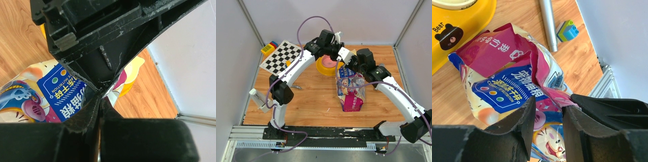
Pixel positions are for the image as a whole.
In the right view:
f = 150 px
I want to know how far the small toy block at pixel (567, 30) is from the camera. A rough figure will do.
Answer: It's about 17 inches away.
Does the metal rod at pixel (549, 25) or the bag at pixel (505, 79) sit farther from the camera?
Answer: The metal rod.
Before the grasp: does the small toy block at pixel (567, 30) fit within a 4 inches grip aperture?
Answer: Yep
